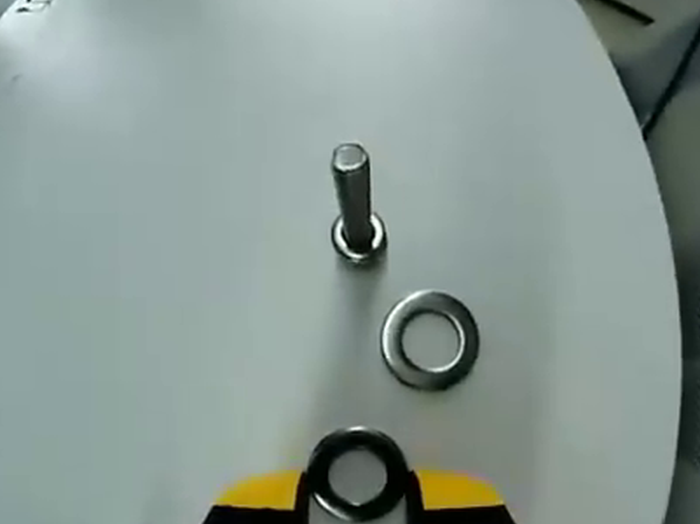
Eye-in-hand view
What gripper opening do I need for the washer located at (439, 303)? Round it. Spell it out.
four centimetres
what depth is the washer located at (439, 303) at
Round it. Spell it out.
fourteen centimetres
